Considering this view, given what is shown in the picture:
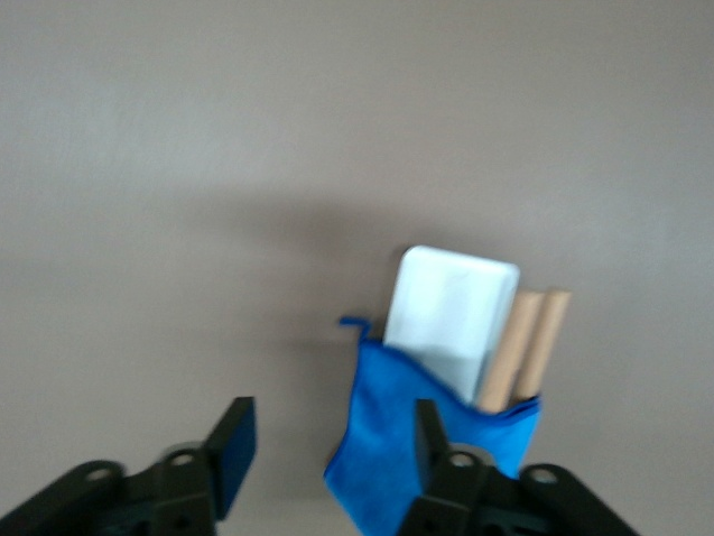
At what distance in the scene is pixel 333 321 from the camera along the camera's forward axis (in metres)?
0.372

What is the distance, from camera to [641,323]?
0.432 m

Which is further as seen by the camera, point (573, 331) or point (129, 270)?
point (573, 331)

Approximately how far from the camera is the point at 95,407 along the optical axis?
13.67 inches

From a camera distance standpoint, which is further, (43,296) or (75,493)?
(43,296)

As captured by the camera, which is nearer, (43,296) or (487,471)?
(487,471)

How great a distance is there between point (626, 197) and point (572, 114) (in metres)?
0.097

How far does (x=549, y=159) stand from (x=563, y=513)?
13.88 inches

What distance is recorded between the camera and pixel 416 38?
1.138 ft

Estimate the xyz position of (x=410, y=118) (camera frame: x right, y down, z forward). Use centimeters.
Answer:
(4.4, -12.3, 35.6)

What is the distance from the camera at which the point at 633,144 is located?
15.65 inches

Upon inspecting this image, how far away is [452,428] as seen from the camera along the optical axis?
29.0 cm

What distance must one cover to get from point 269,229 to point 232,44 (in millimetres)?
140

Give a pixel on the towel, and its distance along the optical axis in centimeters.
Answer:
(391,459), 33.6 centimeters

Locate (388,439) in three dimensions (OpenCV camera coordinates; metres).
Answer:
(0.025, 0.135, 0.339)

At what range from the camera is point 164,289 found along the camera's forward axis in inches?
13.49

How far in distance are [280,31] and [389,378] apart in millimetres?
278

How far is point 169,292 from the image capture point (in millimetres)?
343
